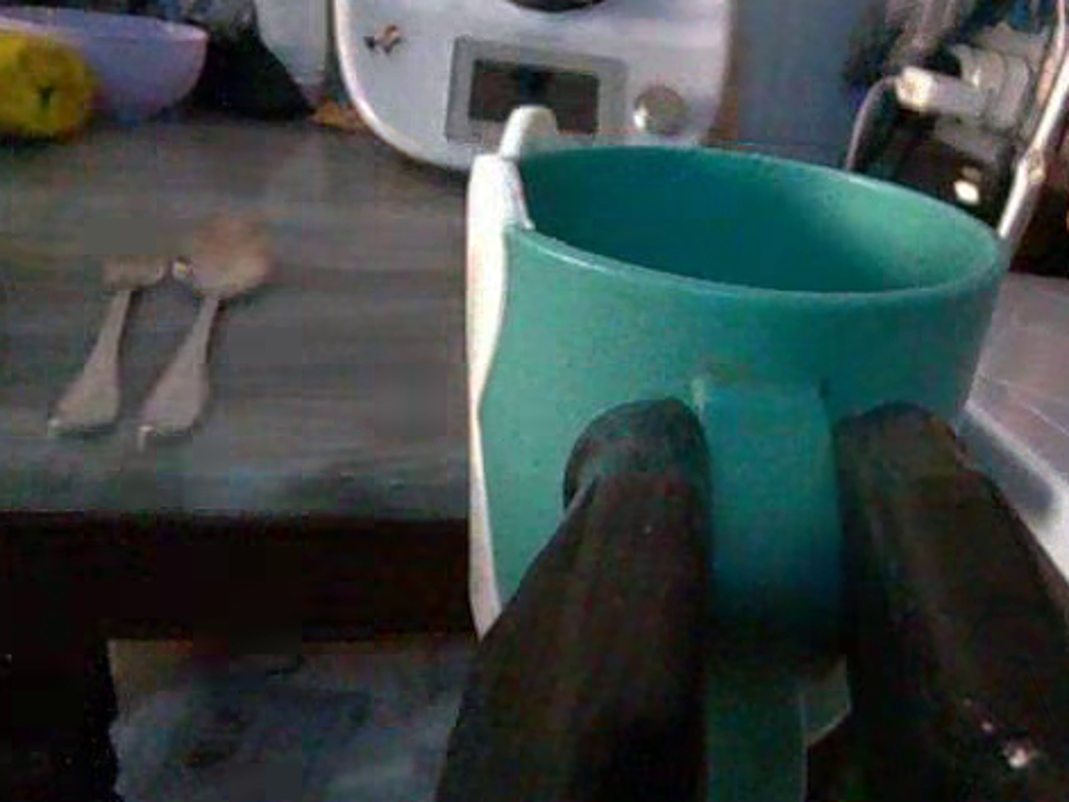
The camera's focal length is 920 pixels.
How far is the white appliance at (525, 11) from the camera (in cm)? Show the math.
Actual size ≈ 28.7 cm
Edge pixels: (337, 11), (729, 11)
Size in pixels = 729 - 337 = 392 px
Depth = focal length × actual size / size in pixels = 920 × 28.7 / 392 = 67.4 cm
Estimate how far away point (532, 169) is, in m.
0.158
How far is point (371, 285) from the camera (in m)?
0.437
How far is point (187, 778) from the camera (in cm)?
70.3
